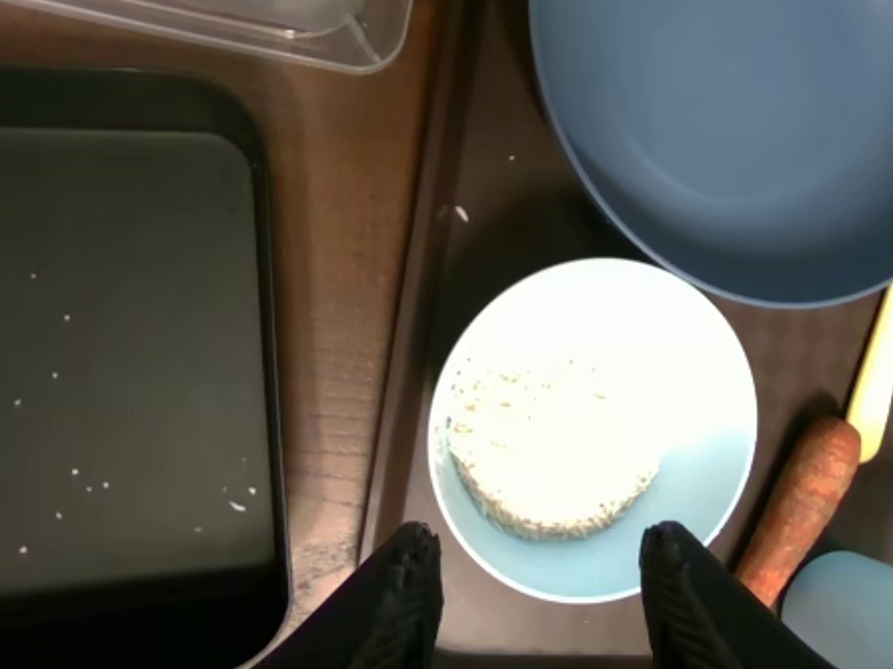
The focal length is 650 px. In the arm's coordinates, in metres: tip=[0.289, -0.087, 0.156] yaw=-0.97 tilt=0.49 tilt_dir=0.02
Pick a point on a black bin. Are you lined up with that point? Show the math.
Black bin: at (73, 367)
Going straight down, the gripper lands at: (415, 392)
Error right in the image ≈ -0.116 m
Error up in the image ≈ 0.011 m
Image right, in the arm's axes = (cos(yaw), sin(yaw)) = (cos(-0.97), sin(-0.97)) = (0.565, -0.825)
Image up, in the arm's axes = (-sin(yaw), cos(yaw)) = (0.825, 0.565)
Move = error right × image right + error up × image up = -0.116 × (0.565, -0.825) + 0.011 × (0.825, 0.565) = (-0.056, 0.102) m
Target = tip + move = (0.289, -0.087) + (-0.056, 0.102) = (0.233, 0.015) m
Length of the move = √((-0.056)² + 0.102²) = 0.116 m
Lined up (within 0.02 m)? 0.116 ≥ 0.02, so no
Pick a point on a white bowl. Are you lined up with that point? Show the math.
White bowl: at (707, 429)
Going straight down, the gripper lands at: (415, 392)
Error right in the image ≈ 0.109 m
Error up in the image ≈ -0.014 m
Image right, in the arm's axes = (cos(yaw), sin(yaw)) = (cos(-0.97), sin(-0.97)) = (0.565, -0.825)
Image up, in the arm's axes = (-sin(yaw), cos(yaw)) = (0.825, 0.565)
Move = error right × image right + error up × image up = 0.109 × (0.565, -0.825) + (-0.014) × (0.825, 0.565) = (0.050, -0.098) m
Target = tip + move = (0.289, -0.087) + (0.050, -0.098) = (0.339, -0.185) m
Length of the move = √(0.050² + (-0.098)²) = 0.110 m
Lined up (within 0.02 m)? 0.110 ≥ 0.02, so no
